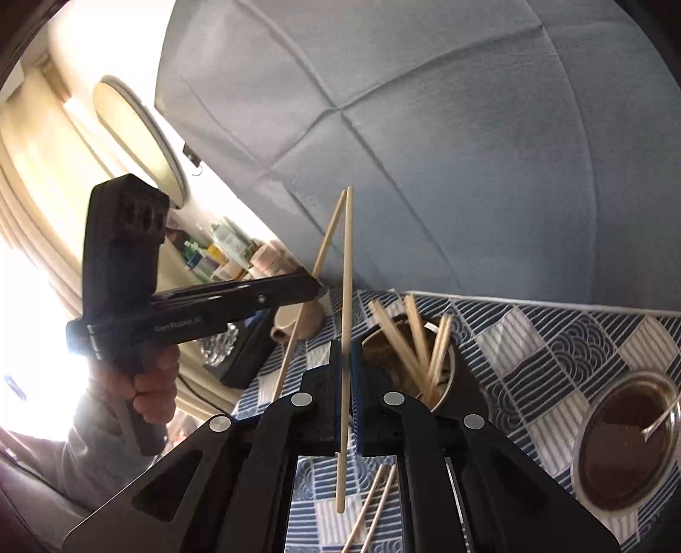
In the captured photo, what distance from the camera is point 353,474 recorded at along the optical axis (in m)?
0.281

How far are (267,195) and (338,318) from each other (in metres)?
0.279

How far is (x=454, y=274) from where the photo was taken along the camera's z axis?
335mm

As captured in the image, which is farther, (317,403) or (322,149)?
(322,149)

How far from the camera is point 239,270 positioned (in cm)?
75.7

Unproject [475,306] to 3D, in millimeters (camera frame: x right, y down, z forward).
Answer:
(198, 35, 346)

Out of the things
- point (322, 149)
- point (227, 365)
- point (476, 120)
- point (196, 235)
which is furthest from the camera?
point (196, 235)

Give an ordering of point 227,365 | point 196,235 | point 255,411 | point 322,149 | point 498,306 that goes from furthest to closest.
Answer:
point 196,235 > point 227,365 > point 255,411 > point 498,306 > point 322,149

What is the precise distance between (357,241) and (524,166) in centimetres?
28.1

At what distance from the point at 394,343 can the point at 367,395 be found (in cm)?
14.0

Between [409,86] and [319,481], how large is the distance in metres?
0.474

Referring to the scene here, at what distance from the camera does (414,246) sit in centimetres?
33.7

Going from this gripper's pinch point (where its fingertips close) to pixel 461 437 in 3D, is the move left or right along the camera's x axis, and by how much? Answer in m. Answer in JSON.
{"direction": "right", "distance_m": 0.034}

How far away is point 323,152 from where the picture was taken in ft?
0.924

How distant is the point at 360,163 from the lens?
26.6 cm

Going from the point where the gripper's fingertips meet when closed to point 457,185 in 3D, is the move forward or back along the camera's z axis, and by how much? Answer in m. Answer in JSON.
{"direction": "forward", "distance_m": 0.090}

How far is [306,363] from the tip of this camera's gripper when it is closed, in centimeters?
39.4

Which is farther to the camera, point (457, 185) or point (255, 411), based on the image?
point (255, 411)

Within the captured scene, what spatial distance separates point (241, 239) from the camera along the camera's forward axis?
0.715 meters

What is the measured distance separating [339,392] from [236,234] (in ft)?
2.334

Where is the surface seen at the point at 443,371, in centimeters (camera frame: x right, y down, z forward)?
(7.5, 6.5, 17.2)

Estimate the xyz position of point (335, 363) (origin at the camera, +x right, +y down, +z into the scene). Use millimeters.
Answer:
(-2, 32, 101)

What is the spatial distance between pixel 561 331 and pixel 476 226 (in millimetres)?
174

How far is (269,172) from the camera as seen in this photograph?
0.374 m

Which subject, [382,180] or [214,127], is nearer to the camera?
[382,180]

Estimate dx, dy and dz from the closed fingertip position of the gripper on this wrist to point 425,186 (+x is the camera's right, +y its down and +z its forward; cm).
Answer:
(8.6, -13.4, 11.5)

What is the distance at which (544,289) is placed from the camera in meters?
0.248
